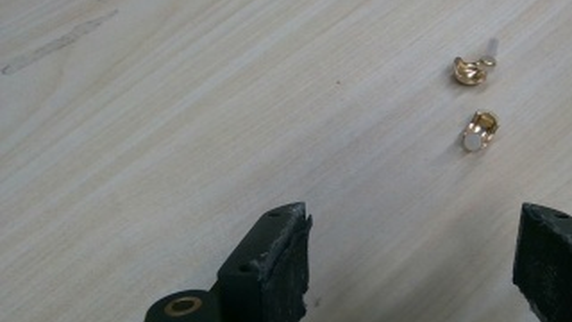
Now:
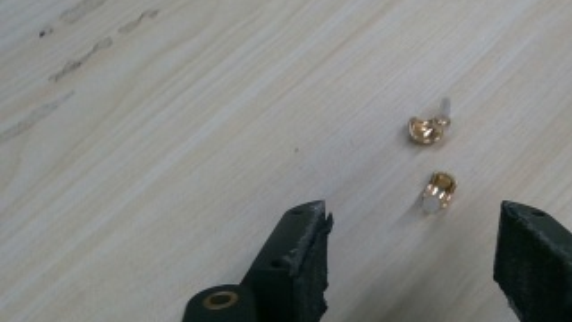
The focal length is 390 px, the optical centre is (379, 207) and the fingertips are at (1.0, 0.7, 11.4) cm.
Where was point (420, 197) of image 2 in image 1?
[460, 135]
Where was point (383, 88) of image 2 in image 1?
[428, 29]
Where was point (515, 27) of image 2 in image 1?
out of view
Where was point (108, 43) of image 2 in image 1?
out of view
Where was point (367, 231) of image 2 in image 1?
[405, 165]
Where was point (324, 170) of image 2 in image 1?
[365, 104]
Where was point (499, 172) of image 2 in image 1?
[541, 118]
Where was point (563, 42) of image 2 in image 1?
out of view
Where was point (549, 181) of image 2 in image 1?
out of view
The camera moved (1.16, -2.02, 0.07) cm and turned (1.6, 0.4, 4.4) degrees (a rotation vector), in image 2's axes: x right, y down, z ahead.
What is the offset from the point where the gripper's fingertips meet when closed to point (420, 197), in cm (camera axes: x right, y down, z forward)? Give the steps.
Same point in image 1: (460, 135)
Lens distortion: small
With the camera's turn undone = (460, 135) rotated by (-1.6, -0.4, -4.4) degrees = (451, 140)
Parallax in y = 140 − 197 = -57 px
Pixels from centre = 140 − 207 = -67 px
Depth = (focal length × move down − pixels from centre × move ahead) ÷ parallax = (390 × (-2.02) − (-67) × 0.07) ÷ (-57) = (-787.8 − (-4.69)) ÷ (-57) = -783.11 ÷ (-57) = 13.7 cm
Right of the camera = (x − centre x) × depth ÷ focal length = (420 − 379) × 13.7 ÷ 390 = 1.4 cm
Down from the camera = (y − centre y) × depth ÷ focal length = (197 − 207) × 13.7 ÷ 390 = -0.4 cm
From the fingertips = (right, down, depth) − fingertips = (1.4, -0.4, 13.7) − (1.0, 0.7, 11.4) = (0.4, -1.1, 2.3) cm
Would closing now pinch that exact spot? no
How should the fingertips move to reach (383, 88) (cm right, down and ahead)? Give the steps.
Same point in image 1: (428, 29)
Lens distortion: small
With the camera's turn undone = (428, 29) rotated by (-1.6, -0.4, -4.4) degrees = (411, 39)
Parallax in y = 39 − 88 = -49 px
Pixels from centre = 39 − 207 = -168 px
Depth = (focal length × move down − pixels from centre × move ahead) ÷ parallax = (390 × (-2.02) − (-168) × 0.07) ÷ (-49) = (-787.8 − (-11.76)) ÷ (-49) = -776.04 ÷ (-49) = 15.8 cm
Right of the camera = (x − centre x) × depth ÷ focal length = (383 − 379) × 15.8 ÷ 390 = 0.2 cm
Down from the camera = (y − centre y) × depth ÷ focal length = (88 − 207) × 15.8 ÷ 390 = -4.8 cm
From the fingertips = (right, down, depth) − fingertips = (0.2, -4.8, 15.8) − (1.0, 0.7, 11.4) = (-0.8, -5.5, 4.4) cm
Would closing now pinch that exact spot? no
